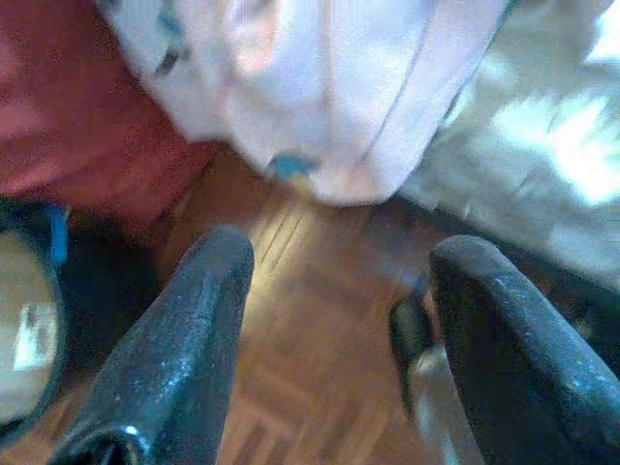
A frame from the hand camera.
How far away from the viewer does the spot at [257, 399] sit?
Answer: Around 68.7 centimeters.
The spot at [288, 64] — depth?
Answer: Around 23.8 centimeters.
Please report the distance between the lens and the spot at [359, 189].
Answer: Around 35.8 centimeters.
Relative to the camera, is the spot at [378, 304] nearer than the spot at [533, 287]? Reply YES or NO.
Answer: NO.
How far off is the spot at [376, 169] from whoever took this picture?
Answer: Around 30.6 centimeters.
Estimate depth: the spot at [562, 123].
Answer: Around 24.9 centimeters.
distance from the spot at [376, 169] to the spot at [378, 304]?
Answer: Around 40.2 centimeters.
